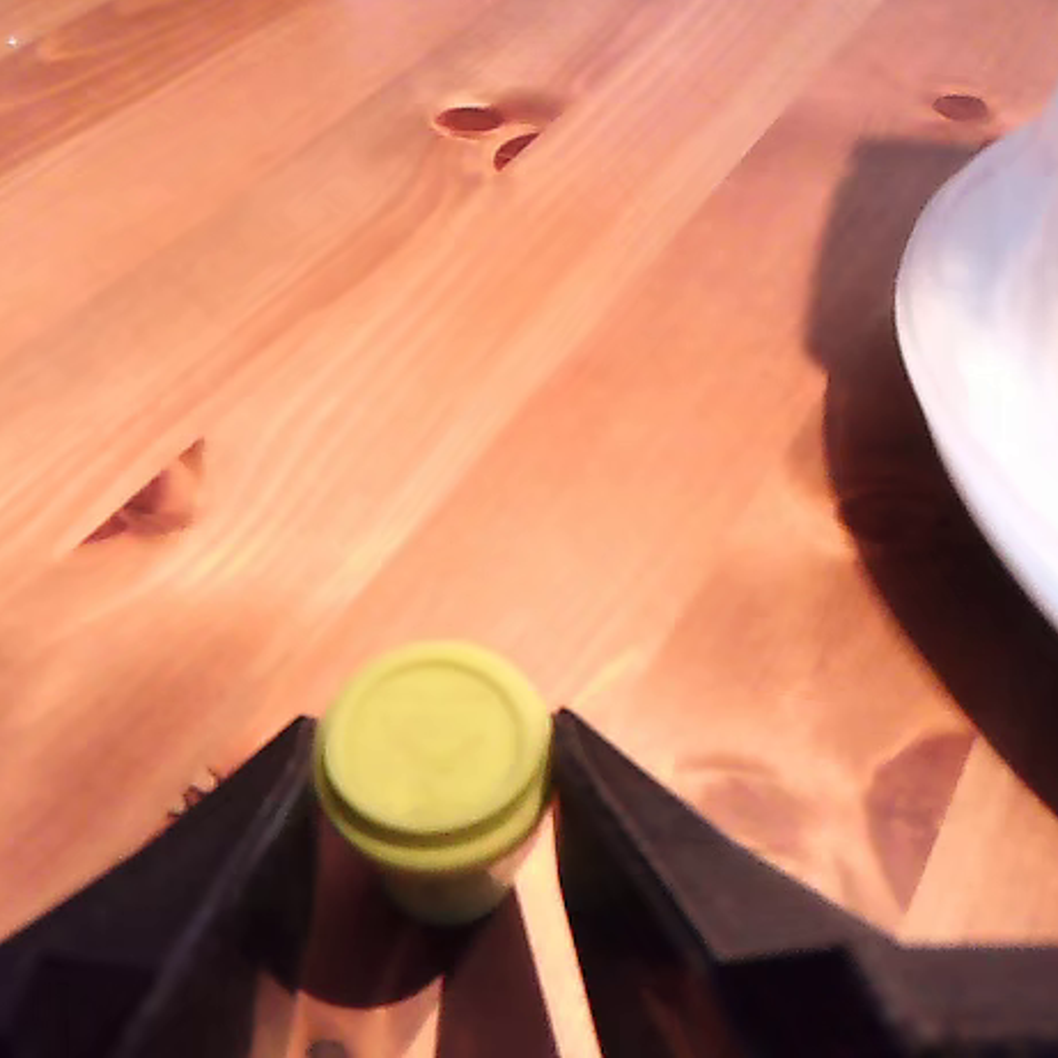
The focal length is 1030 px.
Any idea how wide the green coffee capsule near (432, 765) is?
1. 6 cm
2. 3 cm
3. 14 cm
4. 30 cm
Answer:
2.
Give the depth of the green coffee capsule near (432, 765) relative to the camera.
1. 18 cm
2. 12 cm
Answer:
2.
